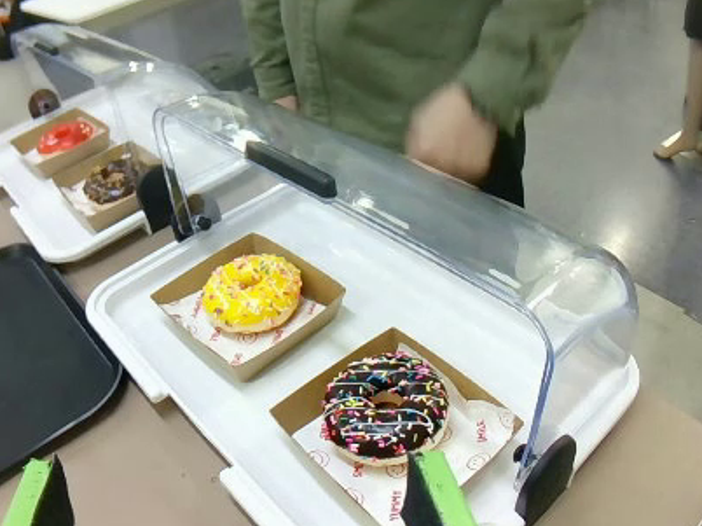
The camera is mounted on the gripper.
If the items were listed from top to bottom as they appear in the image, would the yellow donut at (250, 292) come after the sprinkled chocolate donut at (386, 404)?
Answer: No
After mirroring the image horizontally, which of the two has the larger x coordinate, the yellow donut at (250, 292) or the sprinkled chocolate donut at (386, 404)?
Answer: The yellow donut
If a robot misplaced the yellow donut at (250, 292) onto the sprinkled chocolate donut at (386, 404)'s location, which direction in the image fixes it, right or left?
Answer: Left
